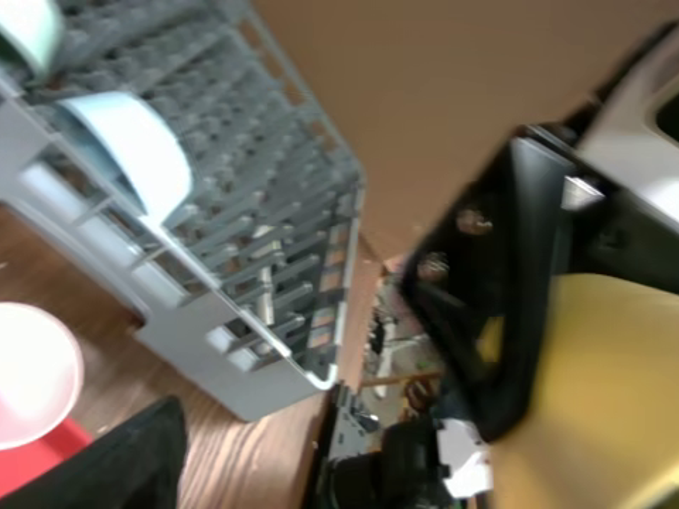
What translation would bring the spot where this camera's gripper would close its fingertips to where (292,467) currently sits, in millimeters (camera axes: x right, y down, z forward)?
(-55, 201, 411)

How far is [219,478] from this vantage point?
1.394 ft

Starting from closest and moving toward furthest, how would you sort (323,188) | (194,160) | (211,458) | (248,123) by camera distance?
1. (211,458)
2. (194,160)
3. (248,123)
4. (323,188)

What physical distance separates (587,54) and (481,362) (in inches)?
27.91

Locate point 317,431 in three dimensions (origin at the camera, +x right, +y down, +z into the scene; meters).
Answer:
(-0.027, 0.220, 0.568)

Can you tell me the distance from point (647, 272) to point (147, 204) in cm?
31.4

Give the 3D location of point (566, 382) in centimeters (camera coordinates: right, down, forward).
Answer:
(3.9, 2.2, 7.7)

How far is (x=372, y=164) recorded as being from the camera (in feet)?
2.691

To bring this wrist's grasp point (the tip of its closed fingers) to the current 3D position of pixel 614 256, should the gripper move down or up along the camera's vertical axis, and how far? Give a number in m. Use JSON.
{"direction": "up", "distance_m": 0.033}

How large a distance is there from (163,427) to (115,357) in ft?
1.114

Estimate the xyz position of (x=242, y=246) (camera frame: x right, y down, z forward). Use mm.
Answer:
(-113, -9, 544)

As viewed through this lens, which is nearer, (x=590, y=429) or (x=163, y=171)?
(x=590, y=429)

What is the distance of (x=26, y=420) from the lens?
255mm

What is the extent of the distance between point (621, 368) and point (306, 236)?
57.8 centimetres

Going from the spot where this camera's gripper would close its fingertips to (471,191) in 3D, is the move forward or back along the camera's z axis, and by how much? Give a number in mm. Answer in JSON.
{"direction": "forward", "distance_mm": 39}

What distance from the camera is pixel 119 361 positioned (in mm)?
391

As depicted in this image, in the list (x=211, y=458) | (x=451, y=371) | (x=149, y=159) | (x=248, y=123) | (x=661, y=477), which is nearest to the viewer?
(x=661, y=477)

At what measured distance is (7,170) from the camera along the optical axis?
1.077ft

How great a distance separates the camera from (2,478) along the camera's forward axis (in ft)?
0.960

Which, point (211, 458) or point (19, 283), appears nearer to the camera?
point (19, 283)

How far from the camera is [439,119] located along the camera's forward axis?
75.1 centimetres

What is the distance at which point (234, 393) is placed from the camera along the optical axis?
0.450 metres

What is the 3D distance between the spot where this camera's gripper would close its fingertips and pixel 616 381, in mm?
50

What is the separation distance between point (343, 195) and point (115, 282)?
0.430 m

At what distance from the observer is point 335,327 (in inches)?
20.01

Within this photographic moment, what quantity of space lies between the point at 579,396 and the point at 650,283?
0.087 m

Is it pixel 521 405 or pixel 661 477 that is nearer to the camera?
pixel 661 477
